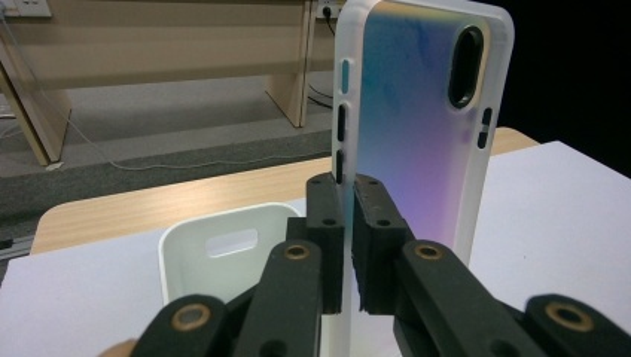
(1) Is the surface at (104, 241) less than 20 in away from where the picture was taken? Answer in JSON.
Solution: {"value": true}
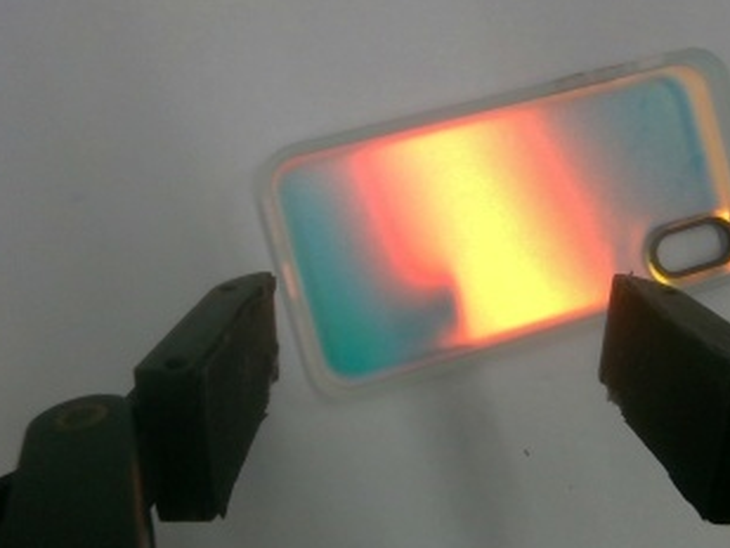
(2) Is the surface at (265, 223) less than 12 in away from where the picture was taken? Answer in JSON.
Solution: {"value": true}
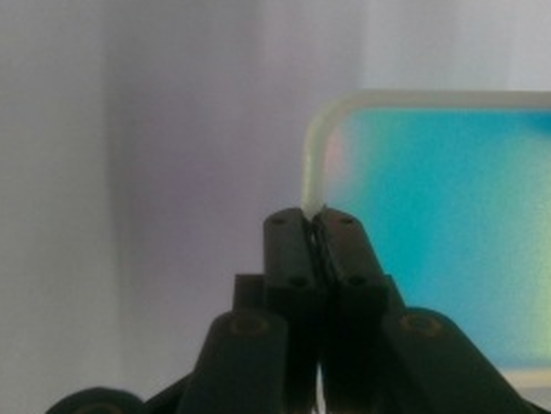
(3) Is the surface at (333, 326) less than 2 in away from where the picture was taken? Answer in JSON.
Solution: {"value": false}
